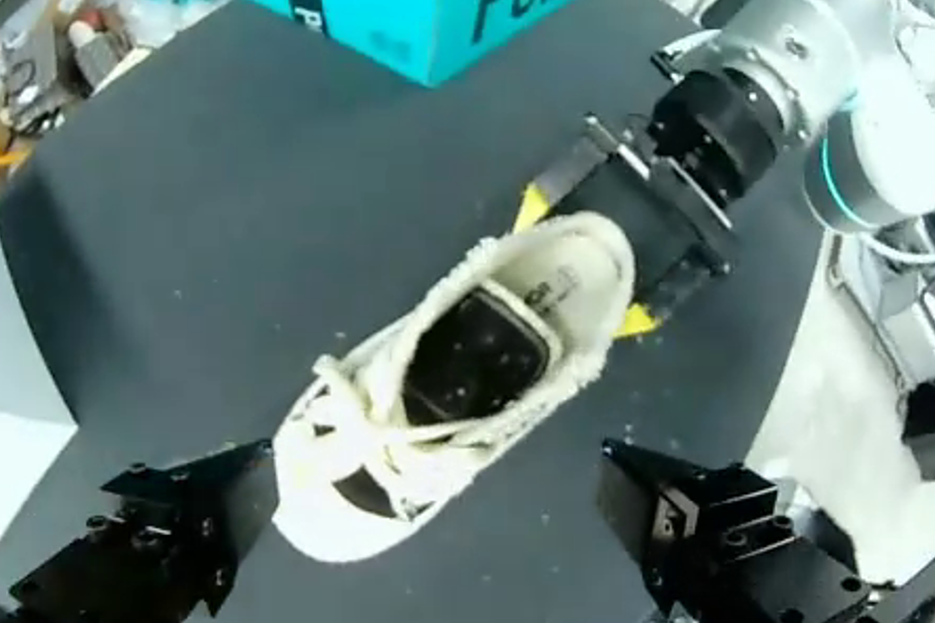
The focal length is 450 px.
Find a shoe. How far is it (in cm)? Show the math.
Pixel: (396, 424)
Opposite edges: (399, 321), (508, 447)
Size in the image = √((508 - 399)² + (447 - 321)²) = 167 px
Real size ≈ 7.2 cm
Depth = focal length · real size / size in the image = 450 · 7.2 / 167 = 19.4 cm
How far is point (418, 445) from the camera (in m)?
0.18
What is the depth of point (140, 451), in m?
0.23
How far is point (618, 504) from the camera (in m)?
0.09
